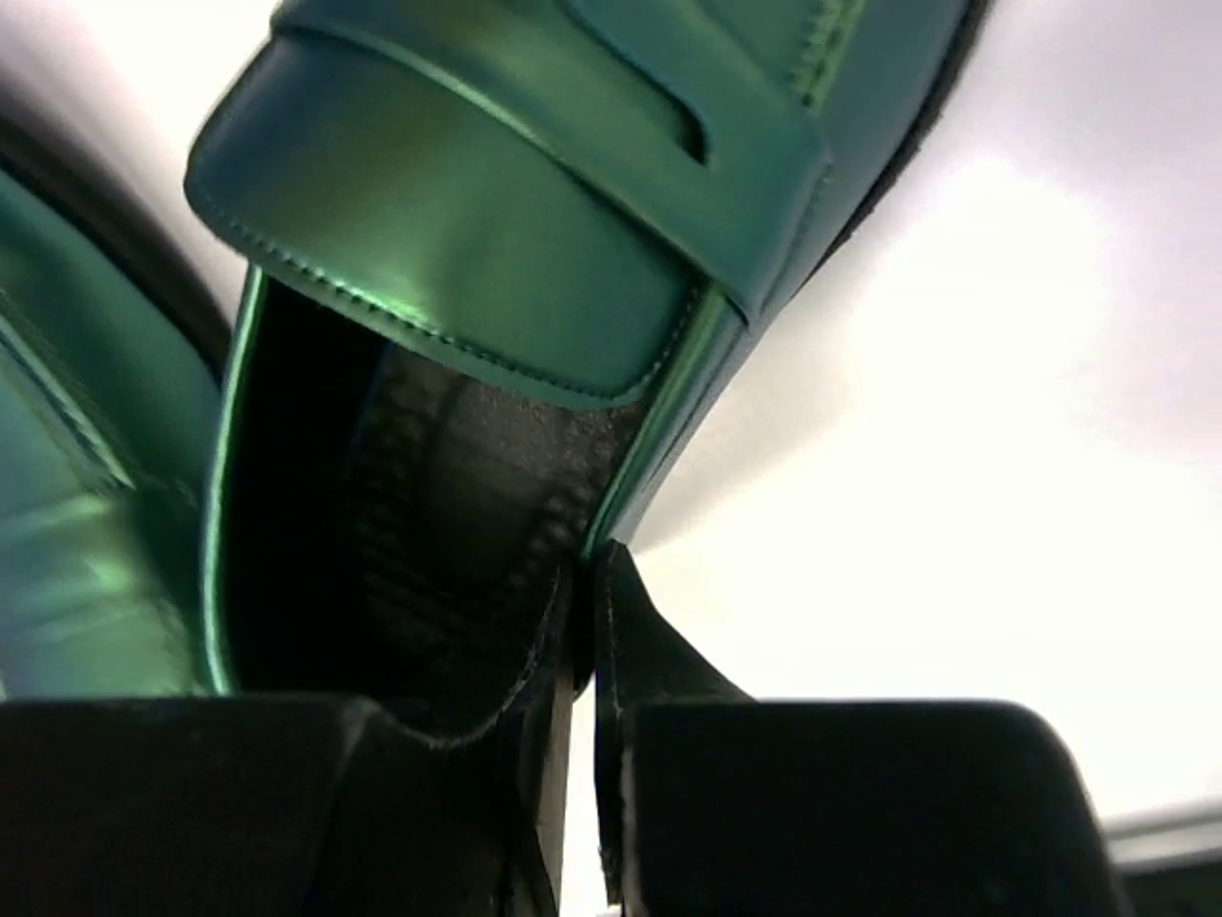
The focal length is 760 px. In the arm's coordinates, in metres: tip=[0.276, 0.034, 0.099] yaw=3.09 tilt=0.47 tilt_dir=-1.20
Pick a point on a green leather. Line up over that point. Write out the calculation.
Green leather: pixel (107, 396)
Spot straight below the gripper: (649, 419)
Error right in the image ≈ -0.128 m
Error up in the image ≈ 0.018 m
Image right, in the arm's axes = (cos(yaw), sin(yaw)) = (cos(3.09), sin(3.09)) = (-0.999, 0.052)
Image up, in the arm's axes = (-sin(yaw), cos(yaw)) = (-0.052, -0.999)
Move = error right × image right + error up × image up = -0.128 × (-0.999, 0.052) + 0.018 × (-0.052, -0.999) = (0.127, -0.025) m
Goal = tip + move = (0.276, 0.034) + (0.127, -0.025) = (0.403, 0.009) m
Distance to move = √(0.127² + (-0.025)²) = 0.129 m
Lined up to begin with (within 0.02 m)? 0.129 ≥ 0.02, so no
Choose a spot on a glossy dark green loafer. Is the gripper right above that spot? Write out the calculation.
Glossy dark green loafer: pixel (527, 220)
Spot straight below the gripper: (649, 419)
Error right in the image ≈ 0.001 m
Error up in the image ≈ 0.069 m
Image right, in the arm's axes = (cos(yaw), sin(yaw)) = (cos(3.09), sin(3.09)) = (-0.999, 0.052)
Image up, in the arm's axes = (-sin(yaw), cos(yaw)) = (-0.052, -0.999)
Move = error right × image right + error up × image up = 0.001 × (-0.999, 0.052) + 0.069 × (-0.052, -0.999) = (-0.005, -0.069) m
Goal = tip + move = (0.276, 0.034) + (-0.005, -0.069) = (0.271, -0.035) m
Distance to move = √((-0.005)² + (-0.069)²) = 0.069 m
Lined up (within 0.02 m)? 0.069 ≥ 0.02, so no
